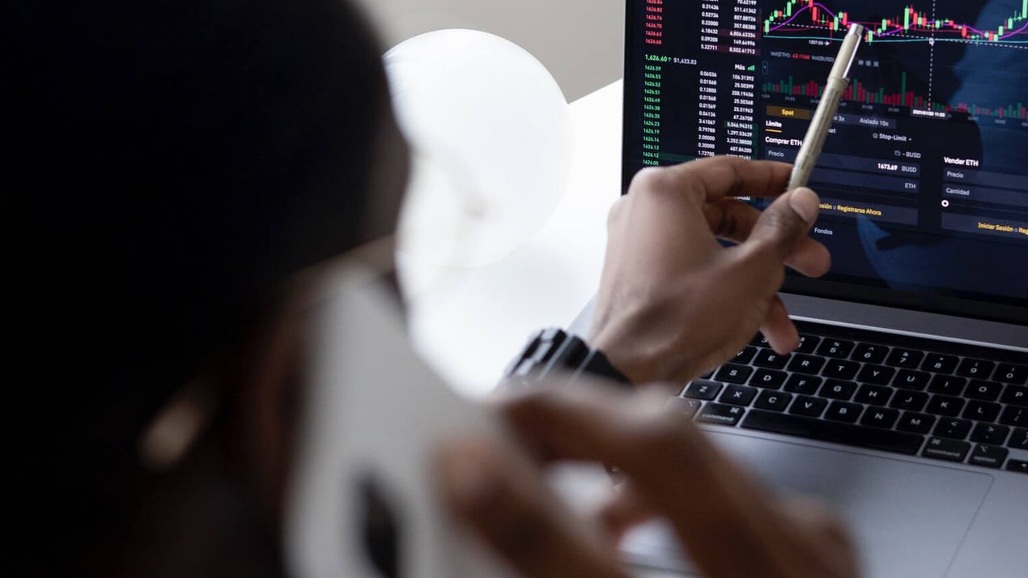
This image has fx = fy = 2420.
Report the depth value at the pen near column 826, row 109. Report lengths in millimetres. 1184
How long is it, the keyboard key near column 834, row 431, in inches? 3.3
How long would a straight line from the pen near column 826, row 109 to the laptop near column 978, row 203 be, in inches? 3.7
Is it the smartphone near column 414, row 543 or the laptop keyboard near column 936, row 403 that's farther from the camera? laptop keyboard
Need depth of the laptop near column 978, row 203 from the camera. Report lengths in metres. 1.211
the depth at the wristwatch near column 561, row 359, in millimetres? 1105
